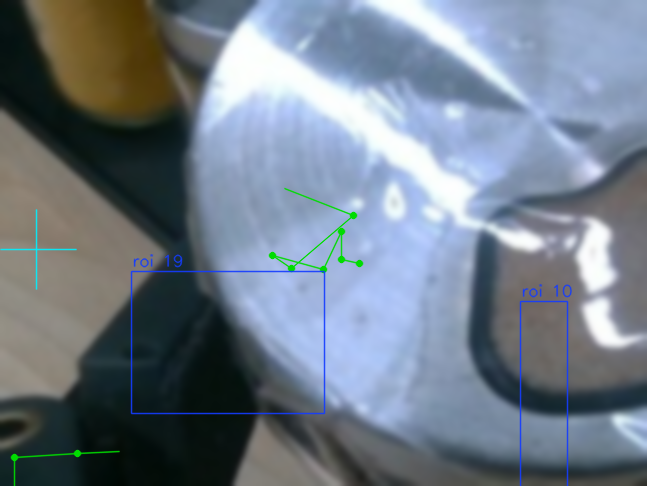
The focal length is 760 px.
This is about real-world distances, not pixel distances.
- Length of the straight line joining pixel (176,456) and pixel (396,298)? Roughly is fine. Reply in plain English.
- The distance separating pixel (176,456) and pixel (396,298) is roughly 1 inch.
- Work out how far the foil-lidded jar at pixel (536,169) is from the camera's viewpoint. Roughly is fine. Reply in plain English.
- The estimated depth of the foil-lidded jar at pixel (536,169) from the camera is 3 inches.
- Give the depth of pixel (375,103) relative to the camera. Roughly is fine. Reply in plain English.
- The z-distance from the camera to pixel (375,103) is 3 inches.
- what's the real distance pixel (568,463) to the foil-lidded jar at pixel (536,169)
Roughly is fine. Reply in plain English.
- Measured in 3D, the distance from pixel (568,463) to the foil-lidded jar at pixel (536,169) is 1 inch.
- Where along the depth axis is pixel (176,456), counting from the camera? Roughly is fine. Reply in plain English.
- Pixel (176,456) lies at roughly 3 inches from the camera.
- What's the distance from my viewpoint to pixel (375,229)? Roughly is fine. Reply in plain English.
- The estimated depth of pixel (375,229) from the camera is 3 inches.
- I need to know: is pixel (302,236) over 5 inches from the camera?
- No
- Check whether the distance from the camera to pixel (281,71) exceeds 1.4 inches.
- Yes
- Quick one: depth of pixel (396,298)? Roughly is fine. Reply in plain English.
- Pixel (396,298) sits 3 inches from the camera.
